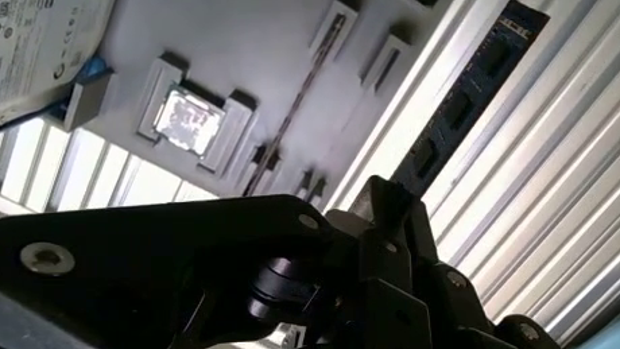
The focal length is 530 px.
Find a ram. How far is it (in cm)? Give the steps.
Pixel: (473, 86)
Edges: (406, 188), (530, 8)
Size in the image = √((530 - 406)² + (188 - 8)²) = 219 px
True size ≈ 5.7 cm
Distance = focal length × true size / size in the image = 530 × 5.7 / 219 = 13.8 cm
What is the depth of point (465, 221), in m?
0.38
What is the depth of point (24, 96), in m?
0.27
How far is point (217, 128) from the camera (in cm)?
33.7
